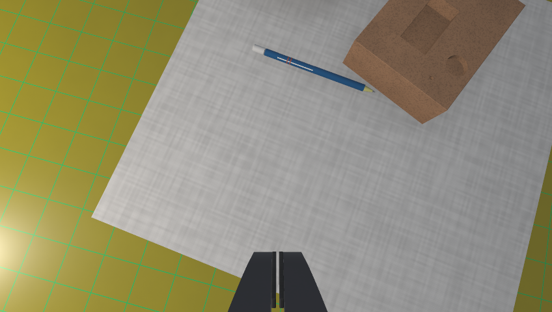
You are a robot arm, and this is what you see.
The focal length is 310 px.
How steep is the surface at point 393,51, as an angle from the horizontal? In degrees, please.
0
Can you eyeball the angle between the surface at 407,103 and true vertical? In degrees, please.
0
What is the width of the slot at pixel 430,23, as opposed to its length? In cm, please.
3.1
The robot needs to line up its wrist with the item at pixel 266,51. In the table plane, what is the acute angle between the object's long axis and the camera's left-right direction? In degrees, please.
20
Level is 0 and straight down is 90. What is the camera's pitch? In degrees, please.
80
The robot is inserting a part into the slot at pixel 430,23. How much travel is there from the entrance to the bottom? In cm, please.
1.7
